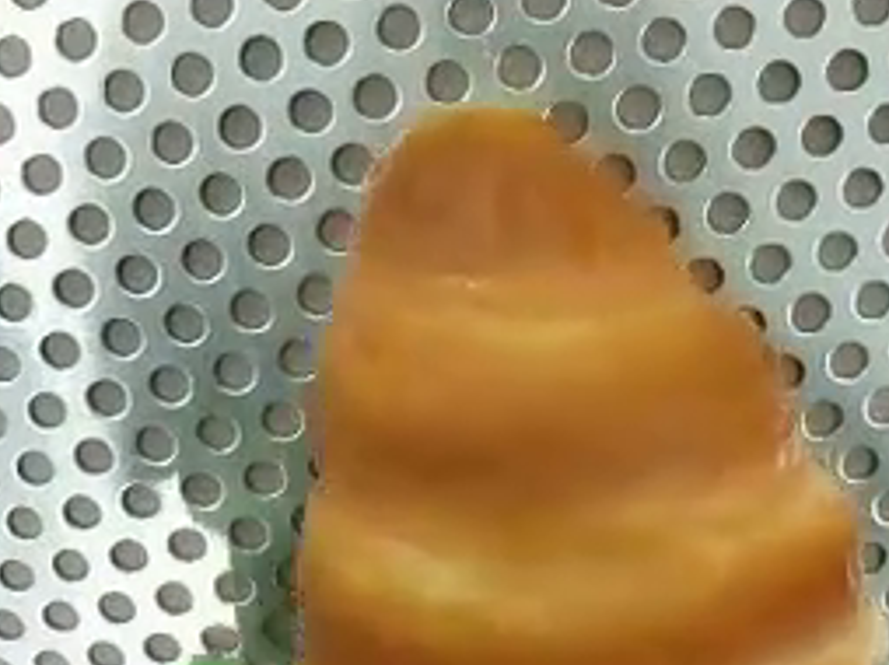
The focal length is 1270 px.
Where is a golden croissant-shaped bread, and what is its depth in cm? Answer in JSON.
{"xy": [593, 642], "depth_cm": 11.0}
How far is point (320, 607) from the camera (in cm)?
11.9
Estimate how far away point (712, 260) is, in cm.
14.7
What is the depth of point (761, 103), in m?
0.140
